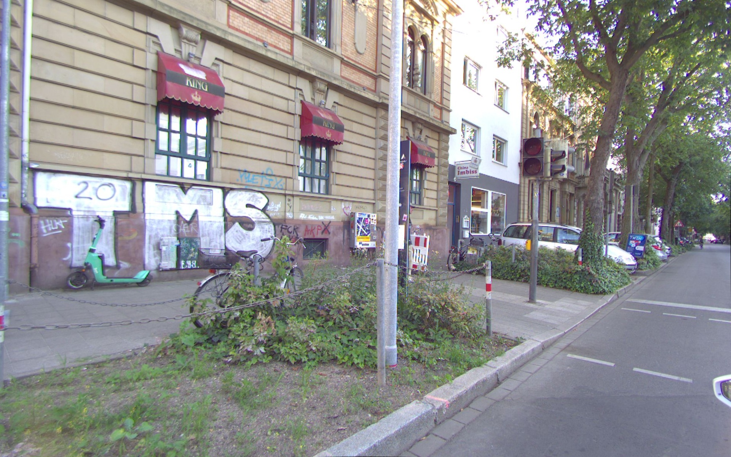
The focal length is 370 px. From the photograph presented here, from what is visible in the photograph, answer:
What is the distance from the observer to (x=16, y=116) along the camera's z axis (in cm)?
579

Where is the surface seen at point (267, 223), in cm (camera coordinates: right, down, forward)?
(-246, -18, 917)

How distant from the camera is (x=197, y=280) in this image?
4162 millimetres

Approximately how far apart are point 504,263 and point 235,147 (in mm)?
7560

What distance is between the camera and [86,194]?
258 inches

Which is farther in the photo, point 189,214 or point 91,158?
point 189,214

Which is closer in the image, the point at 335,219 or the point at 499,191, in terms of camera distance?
the point at 335,219

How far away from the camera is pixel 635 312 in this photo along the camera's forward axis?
7.07 metres

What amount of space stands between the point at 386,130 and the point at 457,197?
1364 cm

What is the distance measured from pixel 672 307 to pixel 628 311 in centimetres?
131

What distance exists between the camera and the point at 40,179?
6.08 metres

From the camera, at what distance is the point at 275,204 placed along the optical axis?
31.1ft

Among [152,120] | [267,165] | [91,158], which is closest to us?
[91,158]

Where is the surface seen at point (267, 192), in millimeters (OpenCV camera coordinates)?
(-2490, -919, 9309)

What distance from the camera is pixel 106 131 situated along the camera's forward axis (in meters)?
6.75

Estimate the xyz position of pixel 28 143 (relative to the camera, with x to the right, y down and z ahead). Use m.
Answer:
(-5.40, -1.33, 5.95)

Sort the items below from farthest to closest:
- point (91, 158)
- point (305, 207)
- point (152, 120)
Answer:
point (305, 207) > point (152, 120) > point (91, 158)

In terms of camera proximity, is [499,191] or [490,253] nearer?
[490,253]

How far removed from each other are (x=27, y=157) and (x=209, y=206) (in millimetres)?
2964

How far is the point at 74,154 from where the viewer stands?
6.38 m

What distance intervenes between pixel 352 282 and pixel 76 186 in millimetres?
5051

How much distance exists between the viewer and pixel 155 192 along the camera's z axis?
7.33m

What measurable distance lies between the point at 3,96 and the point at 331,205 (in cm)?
692
